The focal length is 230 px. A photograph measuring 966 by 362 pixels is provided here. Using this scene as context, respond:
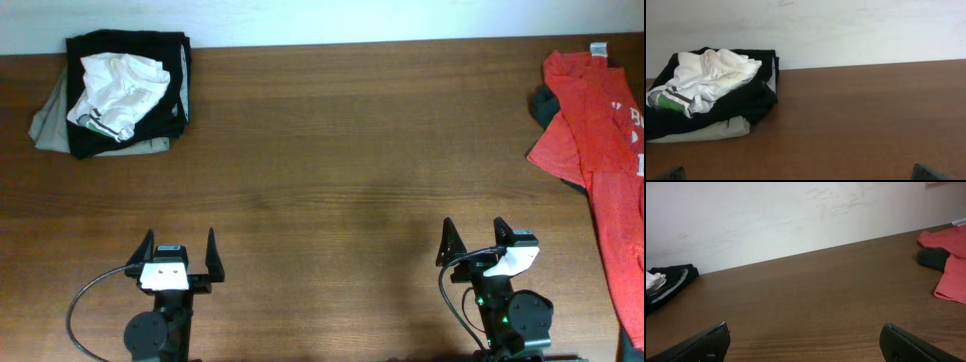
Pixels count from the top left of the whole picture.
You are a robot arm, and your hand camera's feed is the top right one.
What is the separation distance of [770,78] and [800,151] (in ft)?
0.623

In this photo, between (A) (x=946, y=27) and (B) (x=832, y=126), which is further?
(A) (x=946, y=27)

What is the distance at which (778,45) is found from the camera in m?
0.602

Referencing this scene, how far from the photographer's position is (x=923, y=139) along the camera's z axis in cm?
36.0

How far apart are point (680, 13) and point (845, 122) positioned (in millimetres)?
475

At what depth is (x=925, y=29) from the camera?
59.0cm

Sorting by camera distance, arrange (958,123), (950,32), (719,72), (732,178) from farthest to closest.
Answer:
1. (950,32)
2. (719,72)
3. (958,123)
4. (732,178)

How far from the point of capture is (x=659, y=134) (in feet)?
1.210

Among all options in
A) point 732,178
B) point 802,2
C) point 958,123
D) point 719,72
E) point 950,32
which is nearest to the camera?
point 732,178

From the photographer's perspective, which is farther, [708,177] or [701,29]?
[701,29]

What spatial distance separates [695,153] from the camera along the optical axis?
1.174 ft

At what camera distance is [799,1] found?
554mm

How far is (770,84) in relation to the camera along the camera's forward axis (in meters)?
0.471

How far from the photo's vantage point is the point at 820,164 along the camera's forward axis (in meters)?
0.325

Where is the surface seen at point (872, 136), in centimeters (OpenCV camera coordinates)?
(10.7, 7.6, 37.4)

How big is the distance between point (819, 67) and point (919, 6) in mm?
284

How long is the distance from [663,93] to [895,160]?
381 millimetres

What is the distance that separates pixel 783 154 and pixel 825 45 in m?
0.347

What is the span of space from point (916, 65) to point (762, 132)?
1.452ft

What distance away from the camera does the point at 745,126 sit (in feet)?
1.254

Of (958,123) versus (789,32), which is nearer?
(958,123)

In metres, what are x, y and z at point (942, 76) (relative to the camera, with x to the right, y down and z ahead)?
(0.320, -0.030, 0.543)

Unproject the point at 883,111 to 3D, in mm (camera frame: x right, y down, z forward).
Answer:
(146, 41, 434)
